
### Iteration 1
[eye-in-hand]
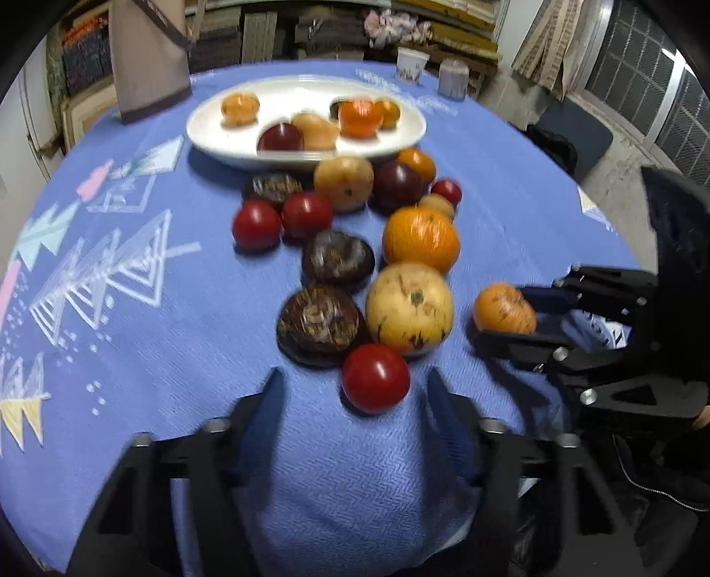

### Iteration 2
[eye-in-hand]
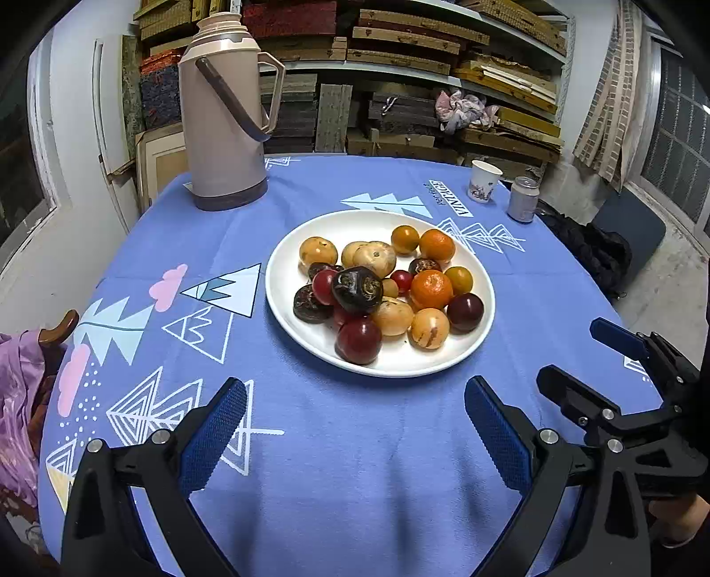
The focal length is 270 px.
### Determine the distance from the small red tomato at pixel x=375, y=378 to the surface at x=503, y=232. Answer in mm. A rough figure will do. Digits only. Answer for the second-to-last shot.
187

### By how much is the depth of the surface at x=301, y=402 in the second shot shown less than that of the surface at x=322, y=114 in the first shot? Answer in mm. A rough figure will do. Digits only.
55

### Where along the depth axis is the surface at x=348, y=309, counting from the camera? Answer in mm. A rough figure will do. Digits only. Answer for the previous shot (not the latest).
127

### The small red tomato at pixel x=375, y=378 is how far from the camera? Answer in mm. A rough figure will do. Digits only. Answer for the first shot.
107

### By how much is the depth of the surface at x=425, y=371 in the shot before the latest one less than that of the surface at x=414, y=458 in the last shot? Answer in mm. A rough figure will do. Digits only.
56

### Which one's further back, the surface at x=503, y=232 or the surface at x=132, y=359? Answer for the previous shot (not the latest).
surface at x=503, y=232

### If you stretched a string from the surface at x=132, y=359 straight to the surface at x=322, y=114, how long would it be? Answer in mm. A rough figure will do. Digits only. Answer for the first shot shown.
322

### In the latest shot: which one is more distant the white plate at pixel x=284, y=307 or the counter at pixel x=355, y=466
white plate

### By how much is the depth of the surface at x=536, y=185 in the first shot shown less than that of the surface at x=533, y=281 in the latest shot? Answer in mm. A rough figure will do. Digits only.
78

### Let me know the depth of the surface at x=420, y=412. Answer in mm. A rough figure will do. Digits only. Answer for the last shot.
223

